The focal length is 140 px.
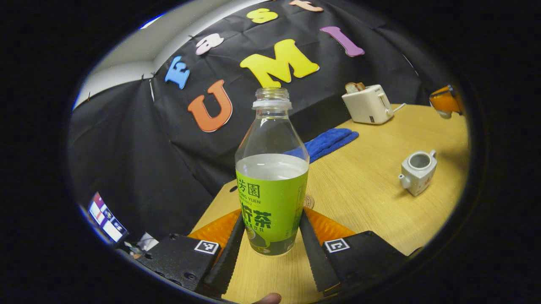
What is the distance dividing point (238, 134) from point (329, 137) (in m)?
0.44

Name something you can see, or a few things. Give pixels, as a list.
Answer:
- teapot (418, 172)
- screen (106, 217)
- clear water bottle (271, 182)

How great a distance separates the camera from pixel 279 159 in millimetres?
94

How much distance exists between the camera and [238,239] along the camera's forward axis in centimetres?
9.4

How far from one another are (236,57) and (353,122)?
2.457 feet

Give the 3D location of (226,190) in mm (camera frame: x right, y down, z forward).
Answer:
(-229, 207, 643)

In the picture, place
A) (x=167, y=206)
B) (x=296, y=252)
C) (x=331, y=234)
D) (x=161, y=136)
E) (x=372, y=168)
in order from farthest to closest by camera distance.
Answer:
(x=161, y=136), (x=167, y=206), (x=372, y=168), (x=296, y=252), (x=331, y=234)

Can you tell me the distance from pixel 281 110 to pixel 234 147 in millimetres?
633

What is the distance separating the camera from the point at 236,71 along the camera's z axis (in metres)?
0.58

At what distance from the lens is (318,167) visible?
15.63 inches

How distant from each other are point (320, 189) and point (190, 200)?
767 millimetres

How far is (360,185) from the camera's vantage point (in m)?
0.23

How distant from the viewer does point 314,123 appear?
620 mm

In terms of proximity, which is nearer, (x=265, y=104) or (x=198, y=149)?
(x=265, y=104)

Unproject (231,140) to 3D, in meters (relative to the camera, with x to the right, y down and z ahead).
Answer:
(-0.210, -0.088, 0.690)

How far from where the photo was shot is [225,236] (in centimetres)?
8.4

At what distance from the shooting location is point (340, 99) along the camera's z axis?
23.11 inches

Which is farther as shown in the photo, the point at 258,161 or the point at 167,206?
the point at 167,206
